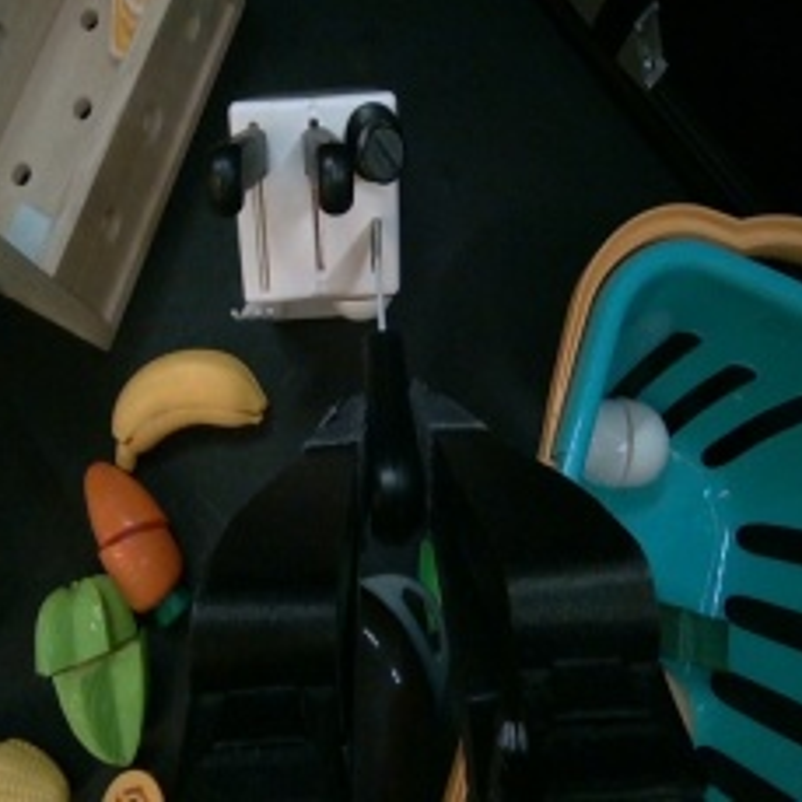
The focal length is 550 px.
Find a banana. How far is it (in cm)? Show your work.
Pixel: (183, 397)
Opposite edges: (114, 425), (252, 375)
Size in pixels = √((252 - 114)² + (425 - 375)²) = 147 px
Physical size ≈ 8.0 cm
Depth = focal length · physical size / size in pixels = 550 · 8.0 / 147 = 29.9 cm
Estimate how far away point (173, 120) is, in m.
0.320
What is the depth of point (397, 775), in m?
0.235
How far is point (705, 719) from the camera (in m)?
0.290
